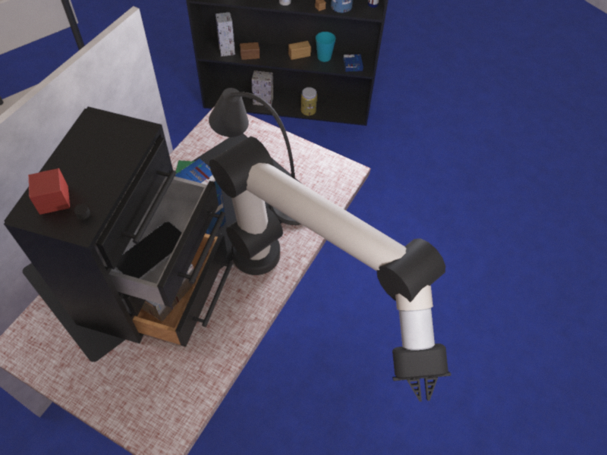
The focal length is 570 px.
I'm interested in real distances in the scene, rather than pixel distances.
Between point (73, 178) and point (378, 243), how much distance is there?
566 mm

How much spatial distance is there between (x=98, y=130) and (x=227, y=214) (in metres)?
0.46

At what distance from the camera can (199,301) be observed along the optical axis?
1274 millimetres

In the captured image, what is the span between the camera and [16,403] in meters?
2.09

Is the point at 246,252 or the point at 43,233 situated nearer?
the point at 43,233

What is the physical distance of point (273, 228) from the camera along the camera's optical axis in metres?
1.30

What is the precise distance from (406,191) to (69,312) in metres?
1.78

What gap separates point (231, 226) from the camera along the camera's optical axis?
1288 millimetres

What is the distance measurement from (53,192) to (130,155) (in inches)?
6.45

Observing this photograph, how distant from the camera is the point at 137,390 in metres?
1.22

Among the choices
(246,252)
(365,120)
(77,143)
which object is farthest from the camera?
(365,120)

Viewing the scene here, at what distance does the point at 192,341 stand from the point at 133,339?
0.13 metres

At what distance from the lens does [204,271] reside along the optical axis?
127.2cm

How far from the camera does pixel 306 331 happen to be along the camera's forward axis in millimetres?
2277

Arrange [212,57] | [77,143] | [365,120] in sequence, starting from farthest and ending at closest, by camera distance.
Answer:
[365,120], [212,57], [77,143]

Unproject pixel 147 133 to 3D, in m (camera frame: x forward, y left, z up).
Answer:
(1.081, 0.293, 0.176)

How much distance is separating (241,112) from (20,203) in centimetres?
51.0

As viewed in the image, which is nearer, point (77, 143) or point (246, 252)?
point (77, 143)

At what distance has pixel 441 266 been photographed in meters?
1.09

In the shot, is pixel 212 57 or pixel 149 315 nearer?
pixel 149 315

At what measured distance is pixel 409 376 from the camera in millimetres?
1080

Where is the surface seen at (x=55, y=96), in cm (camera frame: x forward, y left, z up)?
(145.6, 63.0, 33.2)

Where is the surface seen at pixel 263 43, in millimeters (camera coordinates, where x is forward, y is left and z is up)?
(2754, 191, 882)
